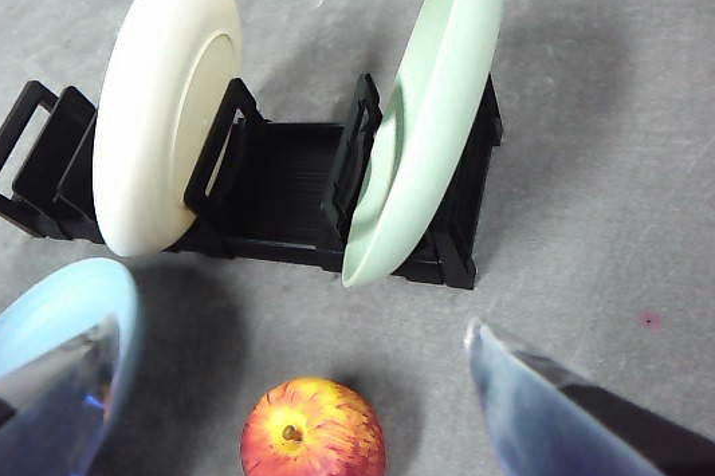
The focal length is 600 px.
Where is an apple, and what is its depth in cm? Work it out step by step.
Location: (313, 443)
Endpoints: (242, 437), (385, 448)
Apparent size = √((385 − 242)² + (448 − 437)²) = 143 px
True size ≈ 7.4 cm
Depth = focal length × true size / apparent size = 600 × 7.4 / 143 = 31.0 cm
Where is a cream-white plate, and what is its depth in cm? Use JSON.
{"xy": [167, 101], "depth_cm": 32.6}
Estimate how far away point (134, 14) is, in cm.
31.1
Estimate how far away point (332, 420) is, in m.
0.297
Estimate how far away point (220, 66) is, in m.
0.398
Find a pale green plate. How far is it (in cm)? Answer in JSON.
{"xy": [427, 101], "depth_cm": 23.7}
